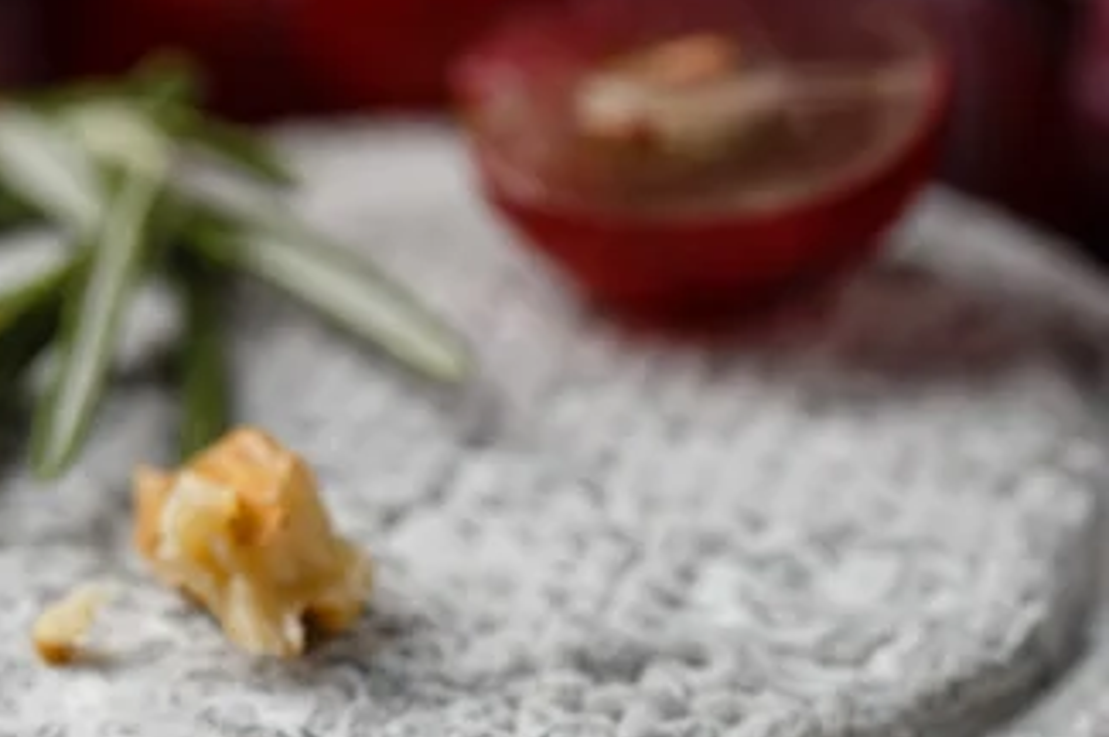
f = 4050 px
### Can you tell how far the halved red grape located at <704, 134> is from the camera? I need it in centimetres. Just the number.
19.9

